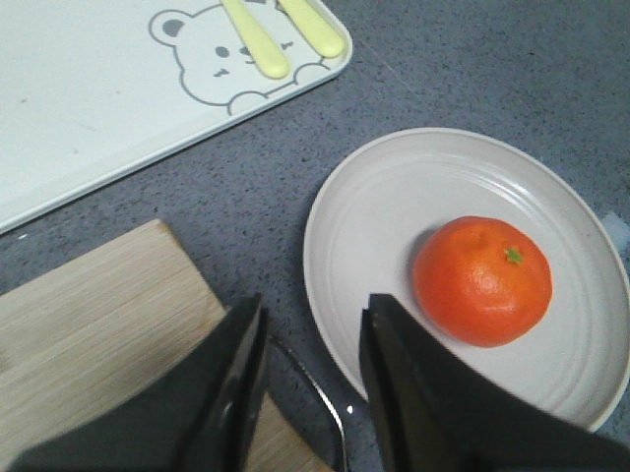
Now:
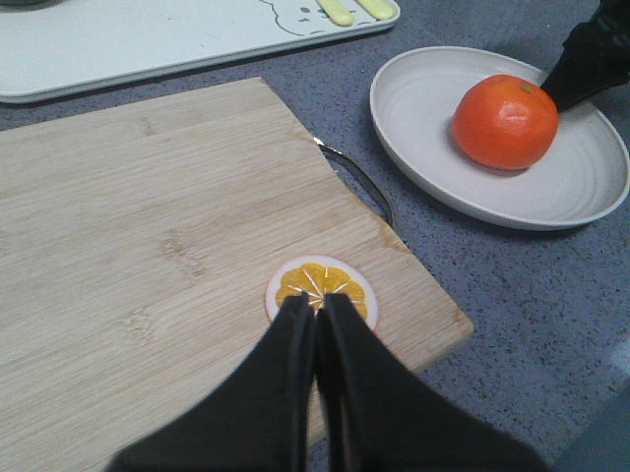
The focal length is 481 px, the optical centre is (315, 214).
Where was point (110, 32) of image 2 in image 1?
out of view
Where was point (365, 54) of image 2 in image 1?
[307, 125]
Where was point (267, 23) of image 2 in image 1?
[168, 86]
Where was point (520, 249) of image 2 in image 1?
hidden
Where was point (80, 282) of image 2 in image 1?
out of view
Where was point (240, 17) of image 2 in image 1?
[131, 80]
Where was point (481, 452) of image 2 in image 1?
on the gripper
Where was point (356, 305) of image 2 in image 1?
out of view
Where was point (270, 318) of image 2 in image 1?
out of view
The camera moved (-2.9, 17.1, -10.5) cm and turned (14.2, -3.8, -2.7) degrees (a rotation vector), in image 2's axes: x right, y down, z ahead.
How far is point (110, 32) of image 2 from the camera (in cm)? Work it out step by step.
Same point in image 1: out of view, so can't triangulate
Depth by eye ≈ 39.9 cm
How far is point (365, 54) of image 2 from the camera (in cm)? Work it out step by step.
Same point in image 1: (307, 125)
Lens distortion: small
With the camera's turn undone = (307, 125) rotated by (-14.2, 3.8, 2.7) degrees = (340, 246)
Parallax in y = 246 - 54 = 192 px
Pixels from centre = 246 - 214 = 32 px
Depth = (focal length * move down - pixels from centre * move ahead) / parallax = (481 * 17.1 - 32 * (-10.5)) / 192 = (8225.1 - (-336)) / 192 = 8561.1 / 192 = 44.6 cm
